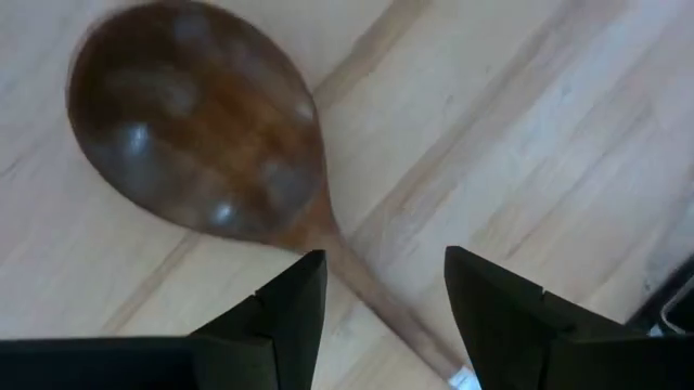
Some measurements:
Please determine whether the wooden spoon at pixel (206, 141) is closer to the camera than the pale matt wood-plank table at pixel (510, 119). Reply YES or NO. -> YES
which is deeper pixel (552, 184) or pixel (227, 75) -> Pixel (552, 184)
What's the camera depth reading for pixel (589, 274)? Roughly is fine. Spell it out. -> Nineteen centimetres
I'd like the distance from the camera to pixel (260, 238). Roughly is fine. Spell it out. -> Twelve centimetres
Is pixel (358, 260) less than 6 centimetres from the camera? Reply YES or NO. -> NO
